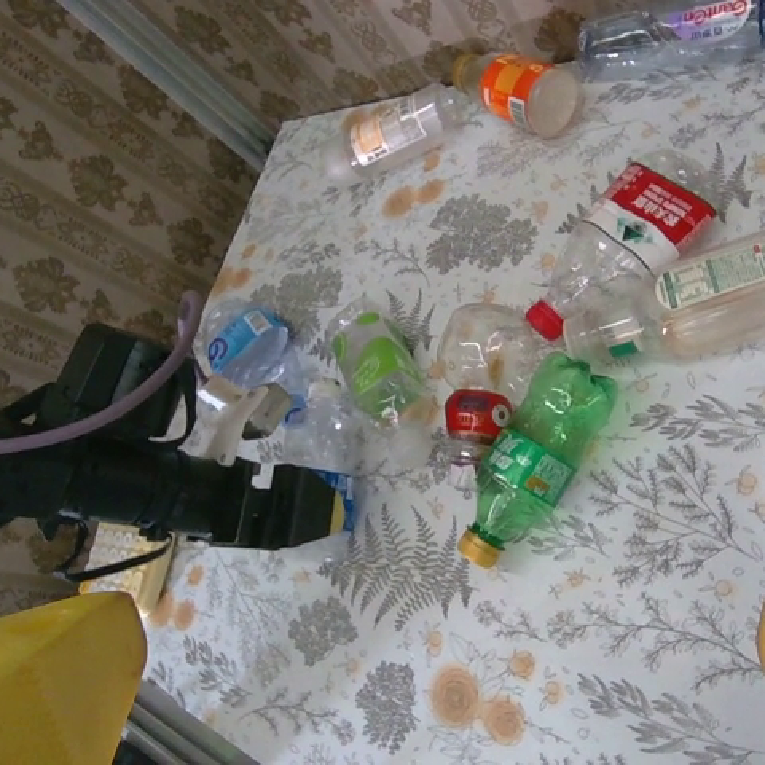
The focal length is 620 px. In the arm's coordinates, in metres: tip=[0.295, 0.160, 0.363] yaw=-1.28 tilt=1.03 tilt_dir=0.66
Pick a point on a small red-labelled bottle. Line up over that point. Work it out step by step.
Small red-labelled bottle: pixel (480, 416)
Where the gripper would land: (758, 678)
Error right in the picture ≈ -0.145 m
Error up in the picture ≈ 0.182 m
Picture right, in the arm's axes = (cos(yaw), sin(yaw)) = (cos(-1.28), sin(-1.28)) = (0.287, -0.958)
Picture up, in the arm's axes = (-sin(yaw), cos(yaw)) = (0.958, 0.287)
Move = error right × picture right + error up × picture up = -0.145 × (0.287, -0.958) + 0.182 × (0.958, 0.287) = (0.133, 0.191) m
Goal = tip + move = (0.295, 0.160) + (0.133, 0.191) = (0.428, 0.351) m
Length of the move = √(0.133² + 0.191²) = 0.233 m
Lined up already (within 0.02 m)? 0.233 ≥ 0.02, so no
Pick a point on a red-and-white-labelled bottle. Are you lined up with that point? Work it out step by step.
Red-and-white-labelled bottle: pixel (649, 217)
Where the gripper would land: (758, 678)
Error right in the picture ≈ 0.001 m
Error up in the picture ≈ 0.315 m
Picture right, in the arm's axes = (cos(yaw), sin(yaw)) = (cos(-1.28), sin(-1.28)) = (0.287, -0.958)
Picture up, in the arm's axes = (-sin(yaw), cos(yaw)) = (0.958, 0.287)
Move = error right × picture right + error up × picture up = 0.001 × (0.287, -0.958) + 0.315 × (0.958, 0.287) = (0.302, 0.089) m
Goal = tip + move = (0.295, 0.160) + (0.302, 0.089) = (0.597, 0.249) m
Length of the move = √(0.302² + 0.089²) = 0.315 m
Lined up (within 0.02 m)? 0.315 ≥ 0.02, so no
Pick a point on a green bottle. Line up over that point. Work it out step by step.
Green bottle: pixel (542, 447)
Where the gripper would land: (758, 678)
Error right in the picture ≈ -0.096 m
Error up in the picture ≈ 0.146 m
Picture right, in the arm's axes = (cos(yaw), sin(yaw)) = (cos(-1.28), sin(-1.28)) = (0.287, -0.958)
Picture up, in the arm's axes = (-sin(yaw), cos(yaw)) = (0.958, 0.287)
Move = error right × picture right + error up × picture up = -0.096 × (0.287, -0.958) + 0.146 × (0.958, 0.287) = (0.112, 0.134) m
Goal = tip + move = (0.295, 0.160) + (0.112, 0.134) = (0.407, 0.294) m
Length of the move = √(0.112² + 0.134²) = 0.175 m
Lined up already (within 0.02 m)? 0.175 ≥ 0.02, so no
